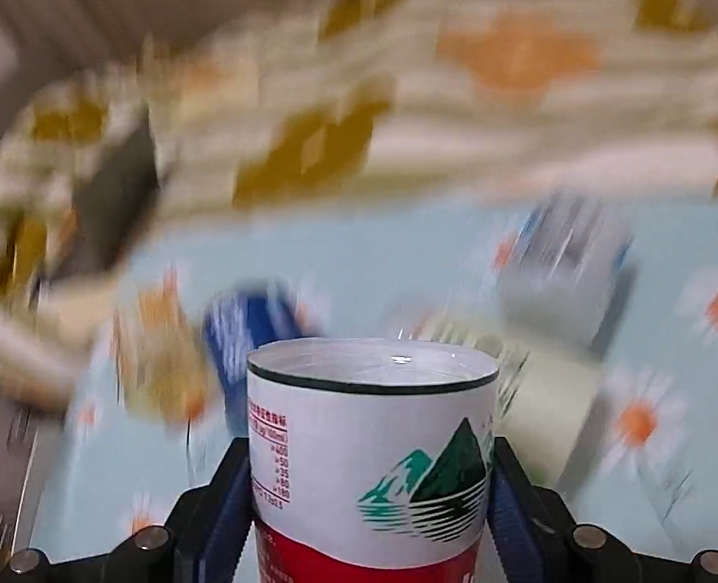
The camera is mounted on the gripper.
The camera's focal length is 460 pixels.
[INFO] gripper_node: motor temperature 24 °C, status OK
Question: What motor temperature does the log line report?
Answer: 24 °C

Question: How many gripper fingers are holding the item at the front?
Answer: Two

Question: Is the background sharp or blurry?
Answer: Blurry

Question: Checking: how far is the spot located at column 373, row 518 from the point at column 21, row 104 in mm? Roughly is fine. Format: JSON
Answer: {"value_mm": 1821}

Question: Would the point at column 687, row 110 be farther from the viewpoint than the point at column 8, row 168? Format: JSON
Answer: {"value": false}

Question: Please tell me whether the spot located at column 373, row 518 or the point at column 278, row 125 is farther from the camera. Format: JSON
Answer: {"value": "point at column 278, row 125"}

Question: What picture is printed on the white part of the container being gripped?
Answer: It shows green mountain peaks with wavy lines beneath them.

